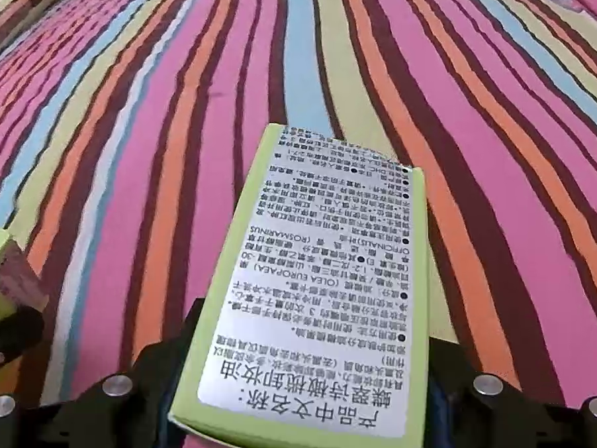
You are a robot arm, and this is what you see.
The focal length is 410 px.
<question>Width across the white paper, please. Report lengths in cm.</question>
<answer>4.2 cm</answer>
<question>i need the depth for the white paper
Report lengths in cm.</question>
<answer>8.3 cm</answer>
